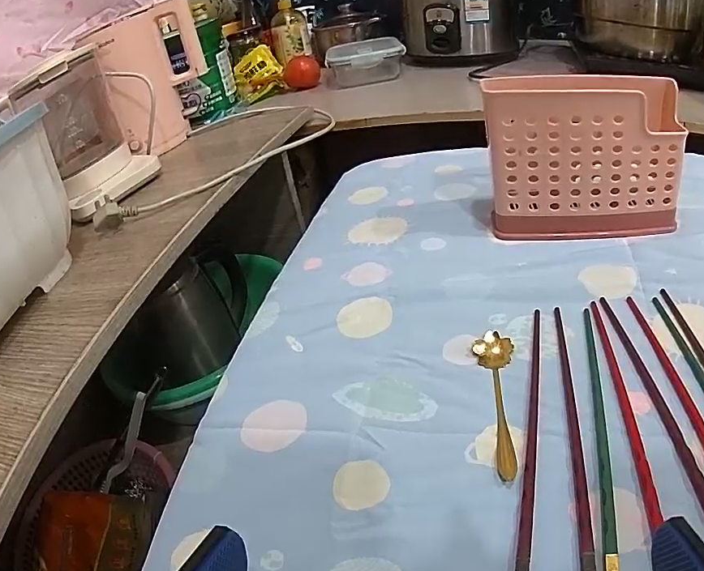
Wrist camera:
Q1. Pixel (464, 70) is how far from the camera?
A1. 0.910m

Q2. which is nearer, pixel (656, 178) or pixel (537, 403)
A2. Pixel (537, 403)

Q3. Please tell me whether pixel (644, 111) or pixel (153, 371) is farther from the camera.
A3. Pixel (153, 371)

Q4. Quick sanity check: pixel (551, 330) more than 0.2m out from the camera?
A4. Yes

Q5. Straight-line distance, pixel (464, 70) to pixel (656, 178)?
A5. 0.616m

